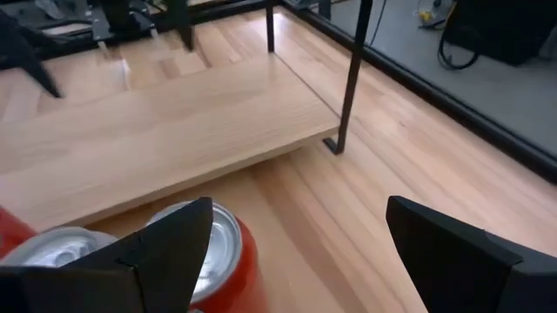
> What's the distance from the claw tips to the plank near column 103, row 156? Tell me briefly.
Close to 27.9 centimeters.
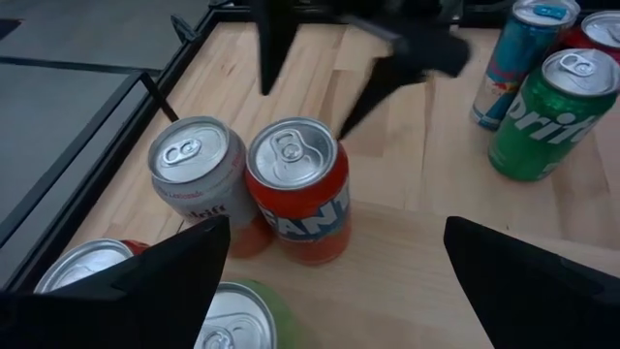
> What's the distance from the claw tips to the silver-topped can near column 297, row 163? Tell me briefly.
Close to 7.8 centimeters.
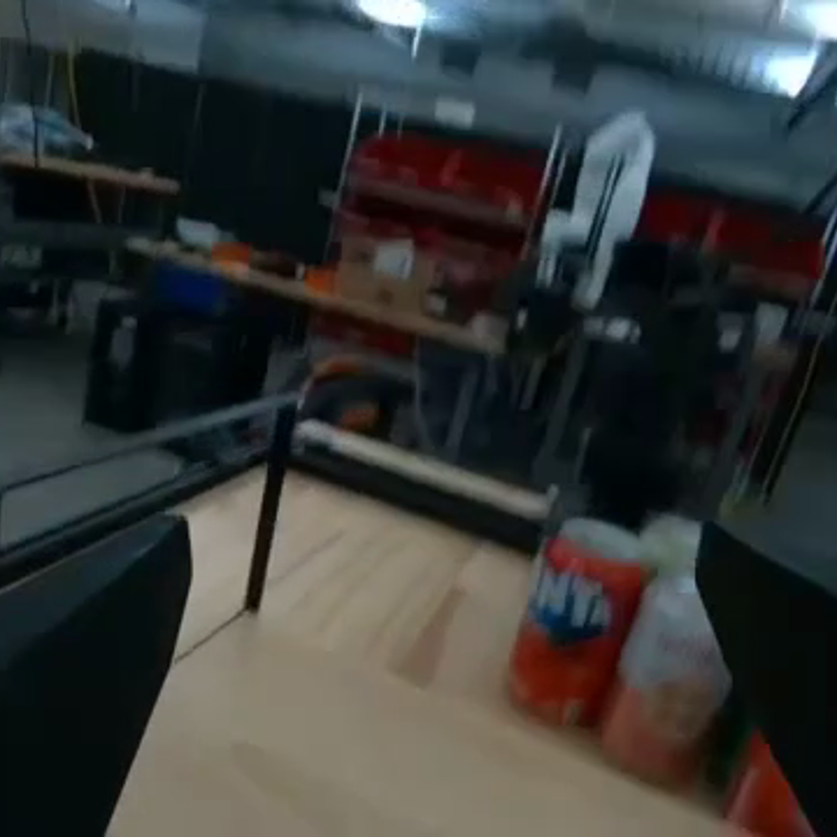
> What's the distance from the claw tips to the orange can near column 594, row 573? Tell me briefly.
Close to 37.4 centimeters.
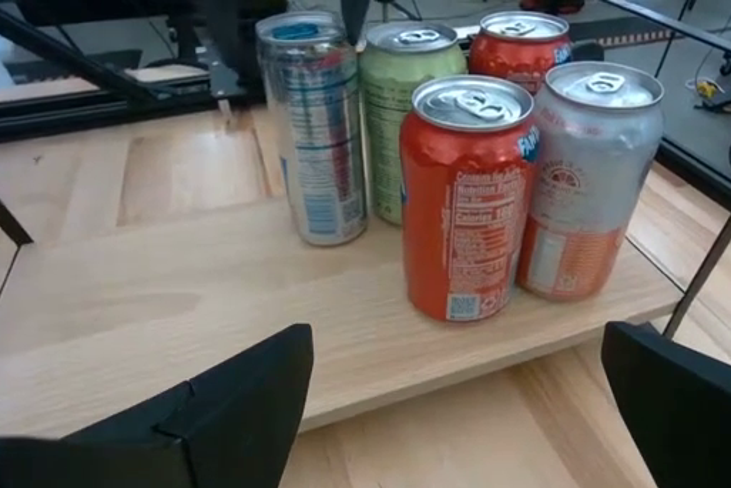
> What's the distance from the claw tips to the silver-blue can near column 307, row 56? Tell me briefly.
Close to 19.3 centimeters.
